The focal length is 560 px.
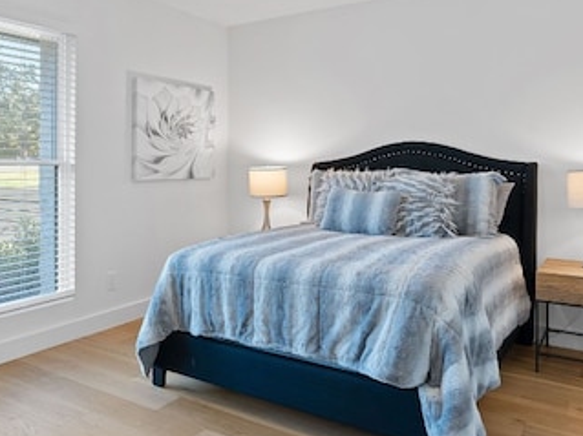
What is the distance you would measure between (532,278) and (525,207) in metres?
0.46

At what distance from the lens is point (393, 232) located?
148 inches

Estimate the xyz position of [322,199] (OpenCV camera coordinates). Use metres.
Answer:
(0.21, -0.15, 4.28)

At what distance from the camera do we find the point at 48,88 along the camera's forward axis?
11.3 feet

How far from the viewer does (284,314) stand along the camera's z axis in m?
2.63

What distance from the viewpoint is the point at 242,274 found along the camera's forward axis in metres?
2.76

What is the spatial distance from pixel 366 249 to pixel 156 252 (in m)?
2.03

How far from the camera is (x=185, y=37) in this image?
15.3 feet

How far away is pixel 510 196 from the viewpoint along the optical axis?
4.09m

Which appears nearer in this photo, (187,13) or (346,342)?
(346,342)

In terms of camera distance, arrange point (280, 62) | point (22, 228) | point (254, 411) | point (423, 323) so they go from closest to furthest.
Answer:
point (423, 323) → point (254, 411) → point (22, 228) → point (280, 62)

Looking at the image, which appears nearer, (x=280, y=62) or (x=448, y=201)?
(x=448, y=201)

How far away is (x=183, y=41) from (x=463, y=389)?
11.6ft

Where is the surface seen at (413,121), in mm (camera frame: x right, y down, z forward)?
(913, -760, 4498)

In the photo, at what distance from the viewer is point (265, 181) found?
471 centimetres

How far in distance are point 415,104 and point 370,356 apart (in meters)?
2.58

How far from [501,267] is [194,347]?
1.79m

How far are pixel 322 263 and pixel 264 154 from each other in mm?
2630

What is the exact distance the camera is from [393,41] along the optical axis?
450 centimetres

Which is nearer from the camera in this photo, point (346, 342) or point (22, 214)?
point (346, 342)

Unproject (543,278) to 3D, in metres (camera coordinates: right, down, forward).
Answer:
(1.40, 0.32, 3.57)

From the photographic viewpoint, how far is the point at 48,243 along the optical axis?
3.57 metres

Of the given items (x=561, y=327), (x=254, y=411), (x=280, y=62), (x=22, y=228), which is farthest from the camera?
(x=280, y=62)
